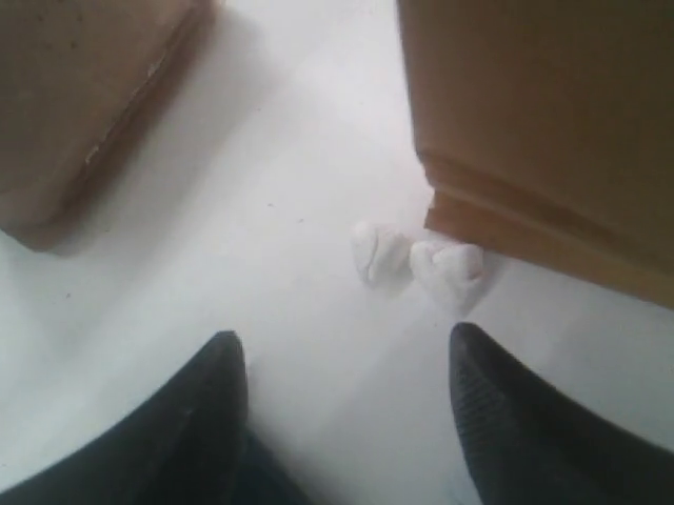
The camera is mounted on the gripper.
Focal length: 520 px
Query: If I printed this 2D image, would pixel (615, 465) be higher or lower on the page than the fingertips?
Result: Lower.
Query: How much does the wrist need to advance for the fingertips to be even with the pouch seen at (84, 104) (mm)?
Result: 86 mm.
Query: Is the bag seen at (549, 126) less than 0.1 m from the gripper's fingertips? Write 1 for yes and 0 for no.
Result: 1
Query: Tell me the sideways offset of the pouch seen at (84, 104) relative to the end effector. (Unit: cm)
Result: Left: 8.8 cm.
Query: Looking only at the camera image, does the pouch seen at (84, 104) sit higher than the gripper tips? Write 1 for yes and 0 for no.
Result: 1.
